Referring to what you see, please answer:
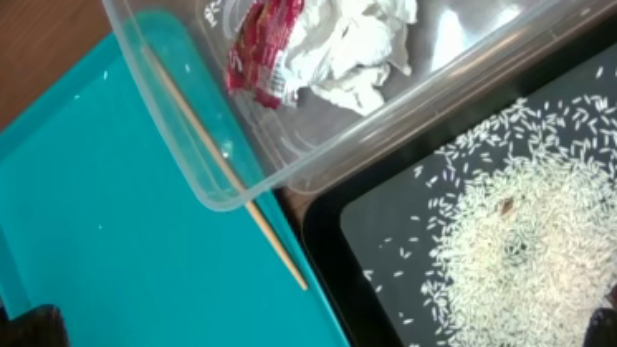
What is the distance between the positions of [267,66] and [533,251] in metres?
0.205

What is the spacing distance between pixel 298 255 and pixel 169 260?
122 mm

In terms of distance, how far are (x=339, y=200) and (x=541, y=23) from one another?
17.3cm

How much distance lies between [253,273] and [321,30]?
18.9 cm

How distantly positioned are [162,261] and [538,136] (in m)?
0.304

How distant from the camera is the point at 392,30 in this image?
32.4 cm

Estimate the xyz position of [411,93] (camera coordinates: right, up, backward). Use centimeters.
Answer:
(5.6, 4.4, -28.9)

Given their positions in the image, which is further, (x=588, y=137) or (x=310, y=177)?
(x=310, y=177)

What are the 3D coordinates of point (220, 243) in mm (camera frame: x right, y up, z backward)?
(-68, -54, -424)

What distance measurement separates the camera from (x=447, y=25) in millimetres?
343

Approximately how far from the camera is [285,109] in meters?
0.393

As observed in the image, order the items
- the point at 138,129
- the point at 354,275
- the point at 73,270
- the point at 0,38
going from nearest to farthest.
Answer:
the point at 354,275, the point at 138,129, the point at 73,270, the point at 0,38

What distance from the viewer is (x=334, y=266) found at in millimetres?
375

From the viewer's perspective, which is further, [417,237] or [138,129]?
[138,129]

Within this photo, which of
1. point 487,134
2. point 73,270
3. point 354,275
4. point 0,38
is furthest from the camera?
point 0,38

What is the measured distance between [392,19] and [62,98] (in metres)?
0.321

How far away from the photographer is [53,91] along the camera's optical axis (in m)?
0.482

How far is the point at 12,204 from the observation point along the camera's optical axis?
52.8 cm

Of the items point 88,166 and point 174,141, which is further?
point 88,166

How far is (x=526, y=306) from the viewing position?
1.076 ft

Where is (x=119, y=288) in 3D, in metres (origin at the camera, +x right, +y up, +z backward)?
(-0.161, -0.098, -0.469)

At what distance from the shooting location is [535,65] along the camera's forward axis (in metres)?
0.322

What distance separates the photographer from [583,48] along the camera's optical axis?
30.9 centimetres
